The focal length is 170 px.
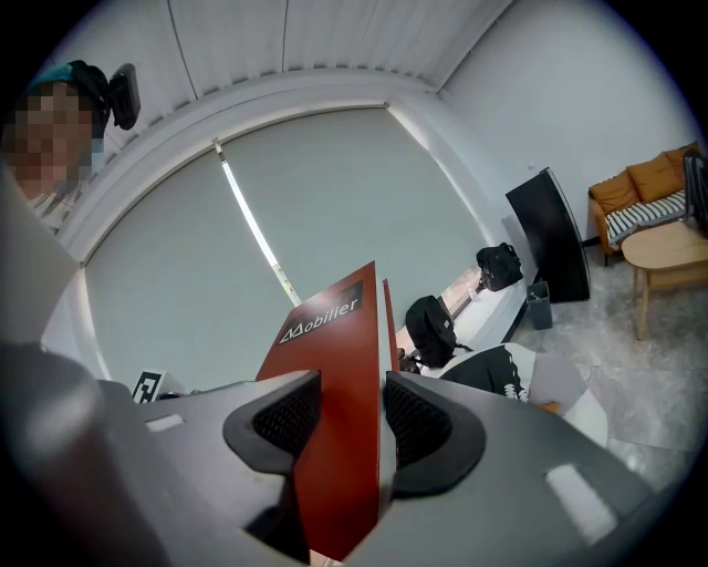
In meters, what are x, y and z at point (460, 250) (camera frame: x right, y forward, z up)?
(0.906, 1.272, 0.323)

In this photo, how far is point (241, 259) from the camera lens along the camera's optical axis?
0.881 m

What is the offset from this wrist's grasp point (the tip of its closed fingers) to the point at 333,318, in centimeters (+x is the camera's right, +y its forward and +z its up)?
(-1.2, 4.3, 2.6)

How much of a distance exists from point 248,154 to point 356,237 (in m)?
1.069

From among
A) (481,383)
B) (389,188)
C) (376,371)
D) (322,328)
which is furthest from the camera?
(389,188)

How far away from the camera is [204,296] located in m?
0.805

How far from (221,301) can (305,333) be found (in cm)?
99.5

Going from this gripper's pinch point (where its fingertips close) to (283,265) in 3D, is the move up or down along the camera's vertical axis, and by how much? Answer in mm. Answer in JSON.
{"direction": "up", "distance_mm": 190}

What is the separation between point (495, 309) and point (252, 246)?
1.698 meters

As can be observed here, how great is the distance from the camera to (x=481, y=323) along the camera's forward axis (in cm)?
99.5

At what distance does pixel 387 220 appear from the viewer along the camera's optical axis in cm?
112.6

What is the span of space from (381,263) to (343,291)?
3.056 feet

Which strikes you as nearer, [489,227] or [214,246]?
[214,246]

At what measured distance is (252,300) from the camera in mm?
876

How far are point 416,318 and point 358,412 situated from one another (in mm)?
910

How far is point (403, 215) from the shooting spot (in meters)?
1.165

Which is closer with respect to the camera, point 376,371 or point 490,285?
point 376,371

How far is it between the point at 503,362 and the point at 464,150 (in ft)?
6.156

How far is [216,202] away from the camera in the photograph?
2.835 ft

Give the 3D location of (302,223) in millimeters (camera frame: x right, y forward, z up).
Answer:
(-323, 983, 409)

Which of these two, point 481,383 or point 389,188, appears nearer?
point 481,383

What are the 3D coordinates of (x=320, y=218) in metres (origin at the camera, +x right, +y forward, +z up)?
(-0.217, 1.013, 0.447)

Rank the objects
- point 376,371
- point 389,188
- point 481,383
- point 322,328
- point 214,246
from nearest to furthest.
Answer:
point 376,371
point 322,328
point 481,383
point 214,246
point 389,188

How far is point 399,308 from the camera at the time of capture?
3.504 ft

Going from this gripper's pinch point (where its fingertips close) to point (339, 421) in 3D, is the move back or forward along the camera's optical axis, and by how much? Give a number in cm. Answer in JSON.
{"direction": "back", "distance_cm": 1.9}

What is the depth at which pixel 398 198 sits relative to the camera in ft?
3.861

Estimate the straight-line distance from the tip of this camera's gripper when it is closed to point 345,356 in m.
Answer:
0.012
